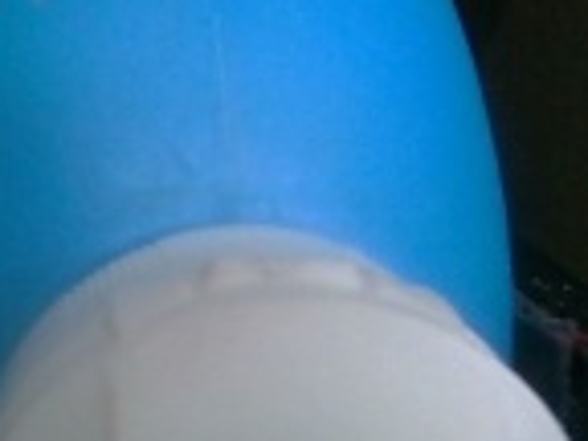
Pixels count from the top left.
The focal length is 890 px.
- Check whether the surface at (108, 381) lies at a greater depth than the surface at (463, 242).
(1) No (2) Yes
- (1)
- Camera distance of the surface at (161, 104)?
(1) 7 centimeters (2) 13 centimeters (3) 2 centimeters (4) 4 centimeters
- (1)
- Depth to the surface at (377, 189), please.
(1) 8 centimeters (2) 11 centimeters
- (1)
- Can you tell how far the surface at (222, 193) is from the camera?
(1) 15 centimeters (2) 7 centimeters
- (2)
